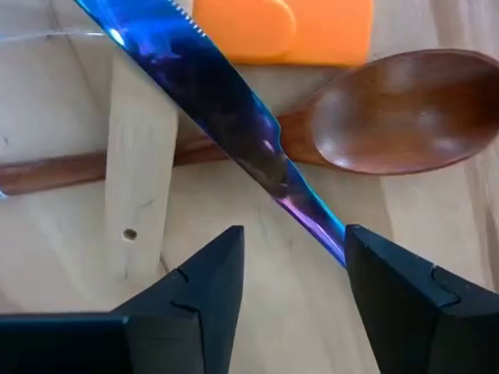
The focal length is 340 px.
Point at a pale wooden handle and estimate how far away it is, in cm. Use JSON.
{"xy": [135, 166], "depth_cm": 12.2}
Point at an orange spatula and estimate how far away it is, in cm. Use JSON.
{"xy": [282, 27], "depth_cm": 10.7}
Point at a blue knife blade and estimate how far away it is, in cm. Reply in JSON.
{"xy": [219, 104], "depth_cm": 10.9}
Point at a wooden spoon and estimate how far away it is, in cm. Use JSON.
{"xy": [406, 109], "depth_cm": 11.1}
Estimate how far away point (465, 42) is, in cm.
11.4
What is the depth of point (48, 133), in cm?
12.1
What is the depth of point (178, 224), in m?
0.132
